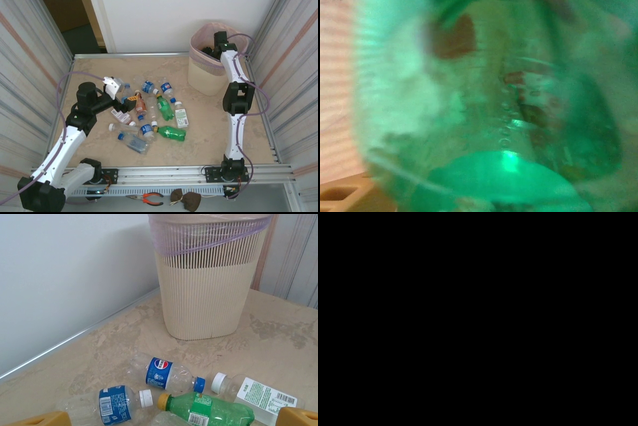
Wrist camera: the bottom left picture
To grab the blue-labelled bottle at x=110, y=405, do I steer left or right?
Left.
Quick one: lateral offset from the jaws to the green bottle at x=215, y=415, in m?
0.071 m to the right.
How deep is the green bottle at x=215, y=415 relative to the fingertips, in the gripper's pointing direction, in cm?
18.0 cm.
